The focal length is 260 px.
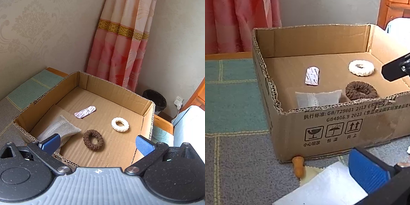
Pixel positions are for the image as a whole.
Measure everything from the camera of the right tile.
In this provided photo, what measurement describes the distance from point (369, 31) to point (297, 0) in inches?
32.80

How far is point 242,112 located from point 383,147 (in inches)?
7.82

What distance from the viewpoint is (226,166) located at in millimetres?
280

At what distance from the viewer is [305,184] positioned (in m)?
0.251

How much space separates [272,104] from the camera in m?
0.269

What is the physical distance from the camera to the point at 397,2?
3.888 ft

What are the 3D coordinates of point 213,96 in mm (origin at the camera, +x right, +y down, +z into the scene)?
(-143, -9, 381)

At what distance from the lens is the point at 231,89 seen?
1.315ft

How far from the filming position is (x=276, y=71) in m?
0.434

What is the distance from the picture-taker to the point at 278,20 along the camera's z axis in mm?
1036

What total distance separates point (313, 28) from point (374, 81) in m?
0.150

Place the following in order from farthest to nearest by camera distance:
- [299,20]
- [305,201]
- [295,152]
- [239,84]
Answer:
1. [299,20]
2. [239,84]
3. [295,152]
4. [305,201]

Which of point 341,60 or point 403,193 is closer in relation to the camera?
point 403,193

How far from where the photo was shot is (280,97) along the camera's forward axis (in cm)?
36.3

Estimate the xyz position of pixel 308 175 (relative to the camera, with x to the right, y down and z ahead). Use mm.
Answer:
(3, 81, 281)

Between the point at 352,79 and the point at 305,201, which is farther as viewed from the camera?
the point at 352,79

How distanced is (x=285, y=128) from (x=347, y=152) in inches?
3.85
